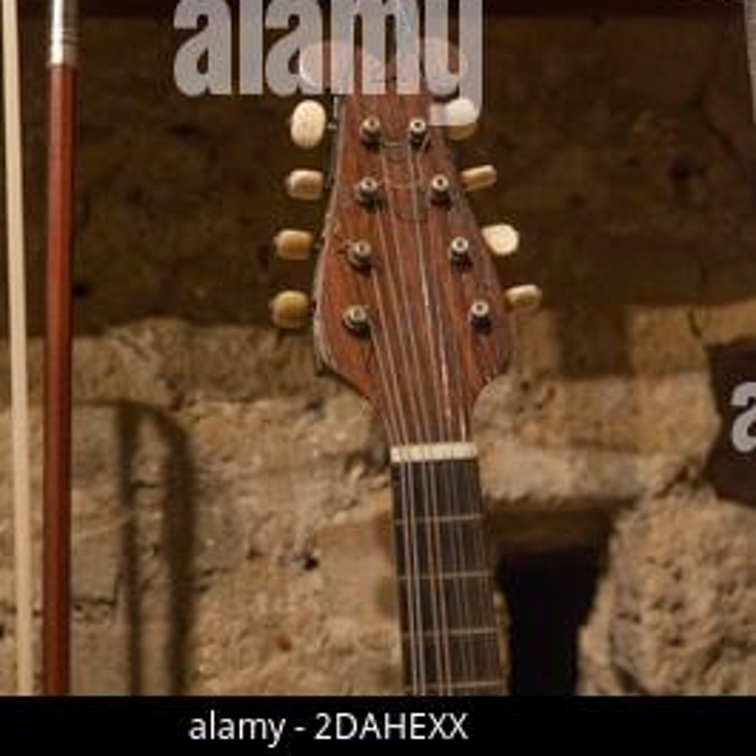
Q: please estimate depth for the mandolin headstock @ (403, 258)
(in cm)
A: Around 103.4 centimeters
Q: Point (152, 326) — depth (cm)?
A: Around 118.7 centimeters
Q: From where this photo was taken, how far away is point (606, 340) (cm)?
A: Around 122.3 centimeters
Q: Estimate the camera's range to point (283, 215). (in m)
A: Around 1.209 meters
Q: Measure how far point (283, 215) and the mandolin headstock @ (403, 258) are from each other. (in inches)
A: Around 7.1 inches
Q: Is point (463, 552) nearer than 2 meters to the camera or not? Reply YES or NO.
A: YES
